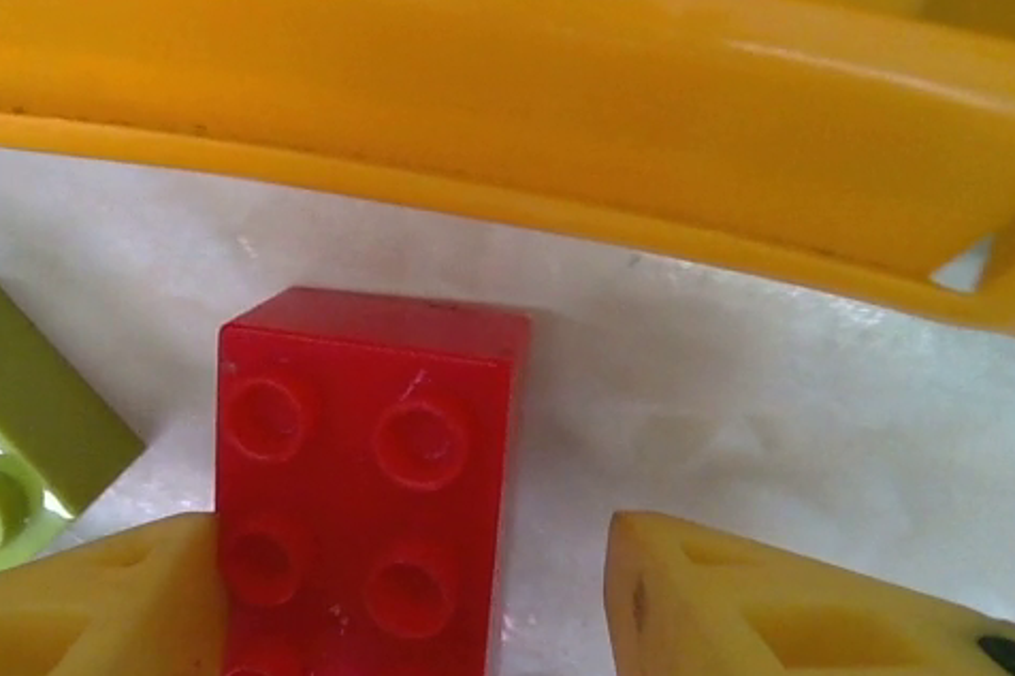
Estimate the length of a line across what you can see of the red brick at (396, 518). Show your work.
Physical size: about 3.1 cm
Opposite edges: (217, 512), (502, 522)
Size in the image = sqrt((502 - 217)^2 + (522 - 512)^2) = 285 px
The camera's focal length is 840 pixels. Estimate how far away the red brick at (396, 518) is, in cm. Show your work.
Distance = focal length * physical size / size in the image = 840 * 3.1 / 285 = 9.1 cm
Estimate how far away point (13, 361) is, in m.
0.10
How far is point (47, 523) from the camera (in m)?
0.10
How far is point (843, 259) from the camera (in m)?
0.07
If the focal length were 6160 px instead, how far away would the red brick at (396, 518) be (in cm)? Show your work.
Distance = focal length * physical size / size in the image = 6160 * 3.1 / 285 = 67.0 cm
